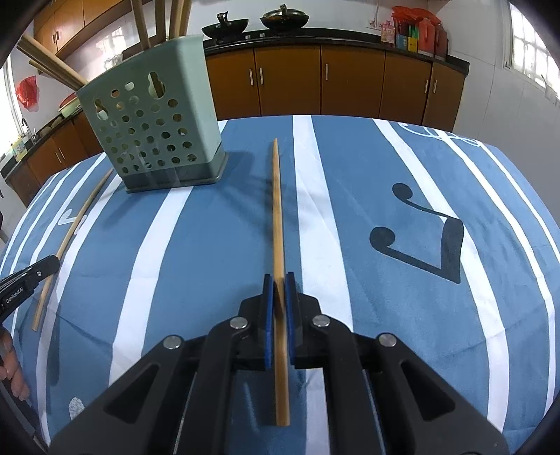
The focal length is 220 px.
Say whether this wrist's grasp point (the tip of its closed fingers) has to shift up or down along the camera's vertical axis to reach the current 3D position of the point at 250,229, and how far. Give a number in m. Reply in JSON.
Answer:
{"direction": "up", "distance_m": 0.036}

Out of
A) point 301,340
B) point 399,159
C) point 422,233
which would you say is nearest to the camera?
point 301,340

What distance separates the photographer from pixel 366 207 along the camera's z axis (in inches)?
6.66

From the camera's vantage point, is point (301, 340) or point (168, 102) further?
point (168, 102)

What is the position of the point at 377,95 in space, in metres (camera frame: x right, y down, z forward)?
(0.636, -0.860, 1.084)

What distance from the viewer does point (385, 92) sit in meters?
1.061

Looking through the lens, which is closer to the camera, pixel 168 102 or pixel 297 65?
pixel 168 102

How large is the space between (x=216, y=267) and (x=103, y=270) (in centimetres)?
11.5

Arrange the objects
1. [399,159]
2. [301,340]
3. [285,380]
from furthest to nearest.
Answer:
[399,159] → [285,380] → [301,340]

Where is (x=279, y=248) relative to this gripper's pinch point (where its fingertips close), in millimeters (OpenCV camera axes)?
(-1, -23, 14)

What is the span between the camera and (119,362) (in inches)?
3.70

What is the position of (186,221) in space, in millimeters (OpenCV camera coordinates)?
(-80, -6, 173)

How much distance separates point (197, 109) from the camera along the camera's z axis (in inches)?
5.85

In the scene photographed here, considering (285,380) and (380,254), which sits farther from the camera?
(380,254)

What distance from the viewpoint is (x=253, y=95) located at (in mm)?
1108

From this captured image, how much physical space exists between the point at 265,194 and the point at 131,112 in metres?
0.148

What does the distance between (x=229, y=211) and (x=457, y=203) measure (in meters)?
0.230

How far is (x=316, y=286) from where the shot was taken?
0.129 meters

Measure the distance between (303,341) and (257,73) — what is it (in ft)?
4.330

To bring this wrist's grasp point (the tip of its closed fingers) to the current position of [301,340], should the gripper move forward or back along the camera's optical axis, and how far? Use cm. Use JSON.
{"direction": "back", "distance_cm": 5.9}

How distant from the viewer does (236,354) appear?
6.4cm

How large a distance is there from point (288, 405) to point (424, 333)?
3.54 inches

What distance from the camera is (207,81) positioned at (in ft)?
0.512

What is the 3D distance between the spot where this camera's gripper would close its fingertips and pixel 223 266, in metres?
0.042

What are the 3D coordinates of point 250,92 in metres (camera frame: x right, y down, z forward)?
(-0.170, -0.811, 1.089)

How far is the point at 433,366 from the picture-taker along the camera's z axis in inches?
3.27

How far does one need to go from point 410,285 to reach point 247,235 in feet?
0.398
